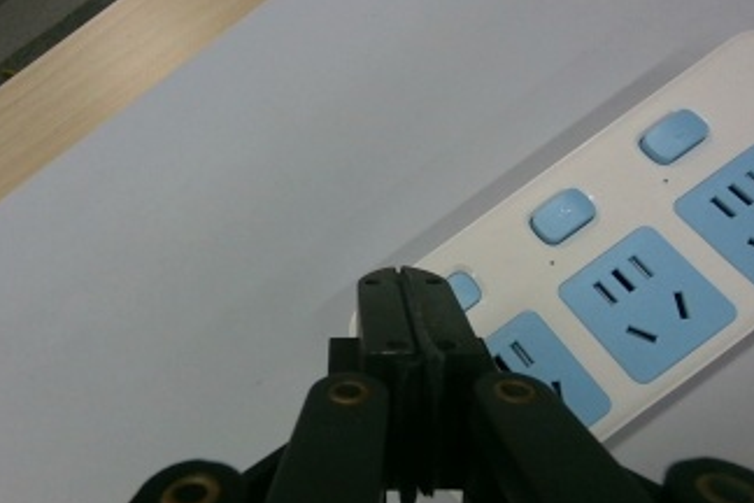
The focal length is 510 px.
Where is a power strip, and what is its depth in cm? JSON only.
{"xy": [641, 257], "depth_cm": 14.4}
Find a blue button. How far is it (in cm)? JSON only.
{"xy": [678, 131], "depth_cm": 15.2}
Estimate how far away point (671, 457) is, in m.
0.154
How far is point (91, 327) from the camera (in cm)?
20.9
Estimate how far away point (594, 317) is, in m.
0.142
